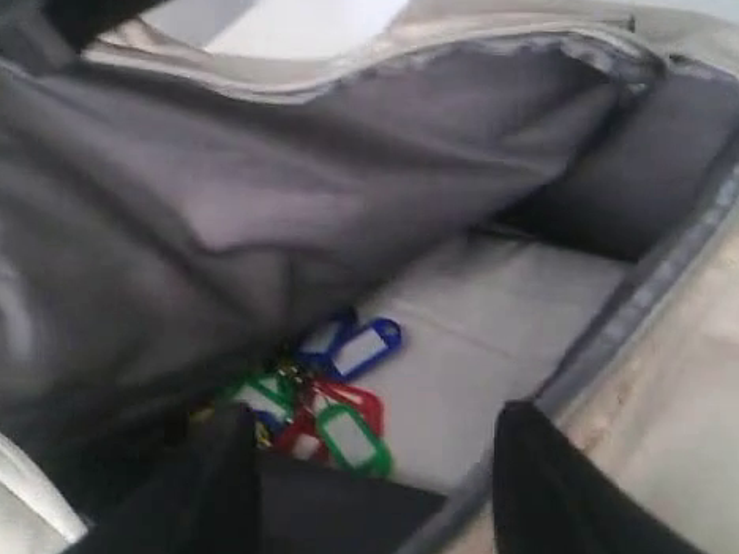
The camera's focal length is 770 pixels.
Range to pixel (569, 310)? 39.1 cm
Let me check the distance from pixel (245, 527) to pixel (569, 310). 30.7 cm
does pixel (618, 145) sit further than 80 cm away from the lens no
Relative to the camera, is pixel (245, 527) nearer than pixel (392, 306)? yes
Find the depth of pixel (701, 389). 30.4 cm
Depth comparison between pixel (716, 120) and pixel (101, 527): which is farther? pixel (716, 120)
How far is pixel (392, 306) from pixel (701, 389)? 16.5 cm
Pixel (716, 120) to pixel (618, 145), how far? 4.8 cm
